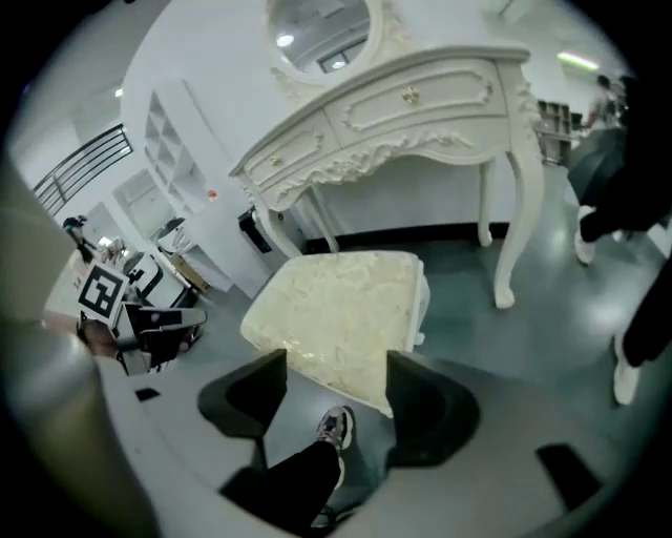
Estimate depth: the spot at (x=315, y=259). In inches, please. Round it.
16 in

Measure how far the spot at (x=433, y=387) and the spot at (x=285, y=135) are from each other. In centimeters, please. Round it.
53 cm

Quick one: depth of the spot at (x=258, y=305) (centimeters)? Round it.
37 cm

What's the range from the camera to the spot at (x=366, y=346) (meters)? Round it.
0.21 m

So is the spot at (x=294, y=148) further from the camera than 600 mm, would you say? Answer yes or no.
no

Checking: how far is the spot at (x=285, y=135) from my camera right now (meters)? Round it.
0.34 m

